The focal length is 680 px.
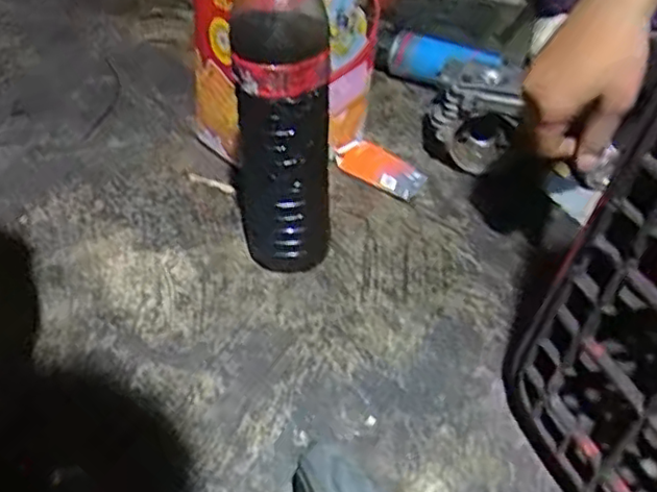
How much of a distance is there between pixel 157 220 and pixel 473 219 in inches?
14.10

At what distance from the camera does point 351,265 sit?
0.682m

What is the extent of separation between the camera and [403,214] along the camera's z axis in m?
0.776

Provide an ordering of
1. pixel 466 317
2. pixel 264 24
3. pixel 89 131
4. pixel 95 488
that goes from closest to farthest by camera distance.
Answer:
pixel 95 488 → pixel 264 24 → pixel 466 317 → pixel 89 131

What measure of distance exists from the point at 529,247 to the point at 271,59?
357 millimetres

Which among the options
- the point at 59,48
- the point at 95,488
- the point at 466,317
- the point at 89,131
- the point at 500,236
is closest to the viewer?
the point at 95,488

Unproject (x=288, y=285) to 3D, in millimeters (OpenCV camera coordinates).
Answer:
(-39, 38, 660)

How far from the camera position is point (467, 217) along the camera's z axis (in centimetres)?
79.3

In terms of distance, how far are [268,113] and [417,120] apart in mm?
422

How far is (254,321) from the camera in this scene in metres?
0.623

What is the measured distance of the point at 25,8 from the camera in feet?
3.901

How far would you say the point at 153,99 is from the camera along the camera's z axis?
0.923 m

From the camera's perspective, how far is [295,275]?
0.668 meters

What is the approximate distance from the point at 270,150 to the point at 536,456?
1.079ft

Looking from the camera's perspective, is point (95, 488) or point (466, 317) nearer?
point (95, 488)

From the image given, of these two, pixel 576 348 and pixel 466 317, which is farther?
pixel 466 317

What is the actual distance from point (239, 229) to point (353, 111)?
21.8 cm

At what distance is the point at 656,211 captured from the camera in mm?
402

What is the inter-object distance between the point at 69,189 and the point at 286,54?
34.0 centimetres

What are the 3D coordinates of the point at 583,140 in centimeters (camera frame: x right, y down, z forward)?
(22.4, -9.3, 59.7)

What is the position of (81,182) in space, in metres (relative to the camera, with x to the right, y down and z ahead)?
(-0.278, -0.071, 0.767)

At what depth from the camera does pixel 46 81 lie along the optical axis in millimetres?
932
